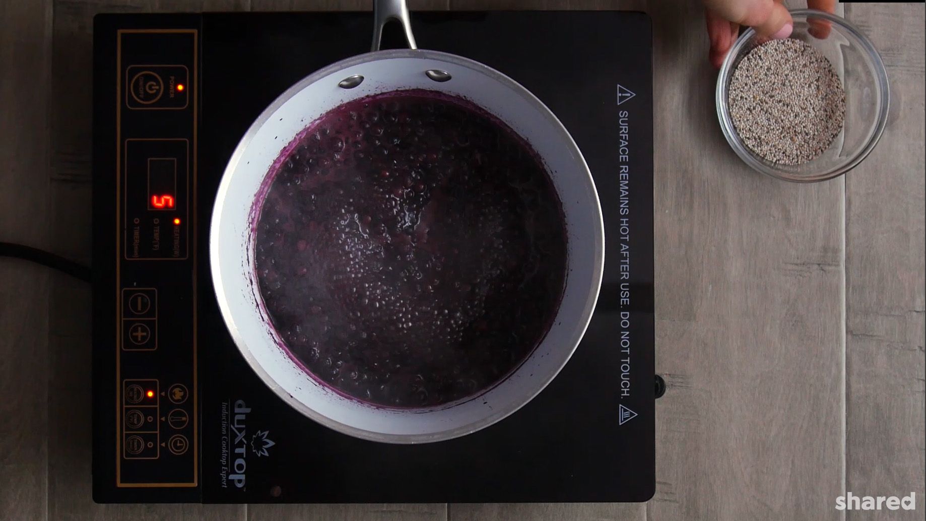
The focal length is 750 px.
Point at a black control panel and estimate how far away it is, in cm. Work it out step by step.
Location: (156, 258)
Edges: (153, 28), (156, 484)
Apparent size = sqrt((156 - 153)^2 + (484 - 28)^2) = 456 px
Real size: about 26.7 cm
Distance from the camera = focal length * real size / apparent size = 750 * 26.7 / 456 = 43.9 cm
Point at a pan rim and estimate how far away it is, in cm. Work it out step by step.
Location: (223, 290)
Edges: (226, 327), (584, 160)
Apparent size = sqrt((584 - 226)^2 + (327 - 160)^2) = 395 px
Real size: about 20.2 cm
Distance from the camera = focal length * real size / apparent size = 750 * 20.2 / 395 = 38.4 cm
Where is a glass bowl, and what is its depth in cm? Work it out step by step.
Location: (854, 83)
Edges: (765, 172), (867, 37)
Apparent size = sqrt((867 - 765)^2 + (172 - 37)^2) = 169 px
Real size: about 10.7 cm
Distance from the camera = focal length * real size / apparent size = 750 * 10.7 / 169 = 47.5 cm
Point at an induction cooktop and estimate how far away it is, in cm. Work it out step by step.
Location: (185, 335)
Edges: (97, 252), (648, 294)
Apparent size = sqrt((648 - 97)^2 + (294 - 252)^2) = 553 px
Real size: about 32.5 cm
Distance from the camera = focal length * real size / apparent size = 750 * 32.5 / 553 = 44.1 cm
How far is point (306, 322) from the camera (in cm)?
43.5
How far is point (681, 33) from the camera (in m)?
0.477
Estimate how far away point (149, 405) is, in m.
0.444
